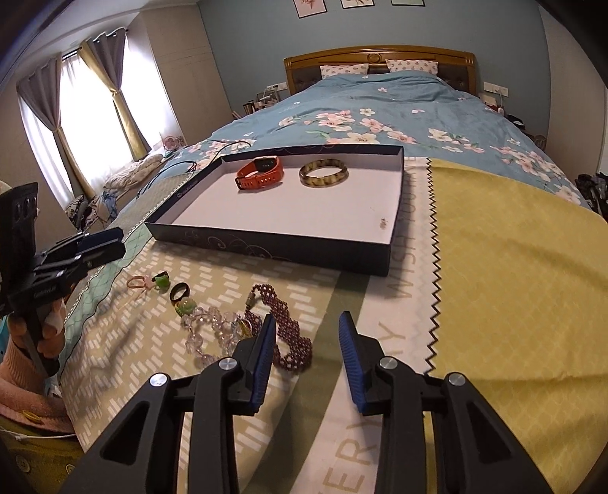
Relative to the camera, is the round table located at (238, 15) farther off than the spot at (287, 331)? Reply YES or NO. The camera can't see the round table from here.
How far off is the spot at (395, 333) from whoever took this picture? ~0.132 m
